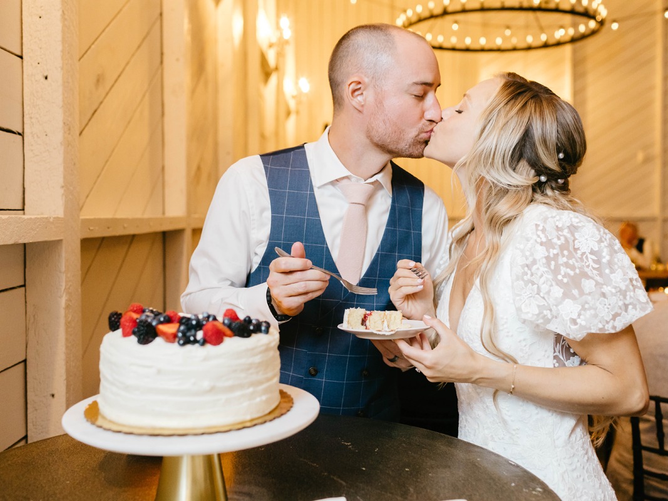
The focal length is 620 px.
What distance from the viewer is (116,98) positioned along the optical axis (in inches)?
81.8

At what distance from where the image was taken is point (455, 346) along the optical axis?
1447 mm

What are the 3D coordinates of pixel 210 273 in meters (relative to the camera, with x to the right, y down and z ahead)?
(-0.39, 0.07, 1.95)

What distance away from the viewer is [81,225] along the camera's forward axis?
64.0 inches

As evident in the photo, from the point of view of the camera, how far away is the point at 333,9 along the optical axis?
7.85 meters

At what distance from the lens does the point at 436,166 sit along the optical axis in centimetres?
847

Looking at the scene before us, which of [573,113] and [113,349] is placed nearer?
[113,349]

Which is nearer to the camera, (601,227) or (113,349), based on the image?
(113,349)

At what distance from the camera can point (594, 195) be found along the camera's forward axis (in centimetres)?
869

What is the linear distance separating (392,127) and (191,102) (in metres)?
1.18

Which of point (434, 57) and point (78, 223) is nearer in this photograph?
point (78, 223)

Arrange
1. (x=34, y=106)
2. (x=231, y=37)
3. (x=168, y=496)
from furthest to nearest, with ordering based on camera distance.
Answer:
(x=231, y=37), (x=34, y=106), (x=168, y=496)

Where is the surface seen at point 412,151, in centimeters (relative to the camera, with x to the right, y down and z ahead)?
(26, -34, 210)

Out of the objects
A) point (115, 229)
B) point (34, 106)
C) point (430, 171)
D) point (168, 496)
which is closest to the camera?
point (168, 496)

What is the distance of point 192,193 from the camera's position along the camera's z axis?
3012mm

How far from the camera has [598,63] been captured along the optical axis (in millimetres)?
8647

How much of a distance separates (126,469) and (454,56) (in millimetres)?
8246

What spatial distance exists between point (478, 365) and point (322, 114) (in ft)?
21.9

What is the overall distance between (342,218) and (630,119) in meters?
7.85

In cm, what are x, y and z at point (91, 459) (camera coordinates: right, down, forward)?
(-49, 42, 126)

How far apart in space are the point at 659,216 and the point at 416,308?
774cm

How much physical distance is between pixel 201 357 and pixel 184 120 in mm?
1849

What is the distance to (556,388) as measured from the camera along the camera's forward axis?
147 cm
